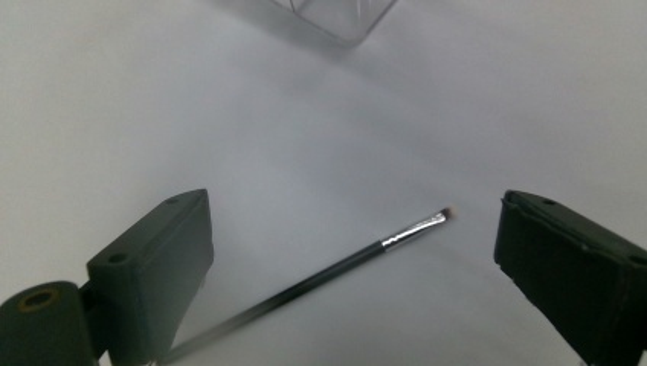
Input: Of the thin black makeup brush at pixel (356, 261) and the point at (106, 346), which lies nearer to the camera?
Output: The point at (106, 346).
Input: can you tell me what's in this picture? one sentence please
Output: a thin black brush with a silver metal band lies on a white surface between two dark gripper fingers, with part of a clear plastic container at the top edge.
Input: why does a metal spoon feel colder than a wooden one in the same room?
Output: metal conducts heat away from your hand faster than wood does.
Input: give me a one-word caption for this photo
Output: brush
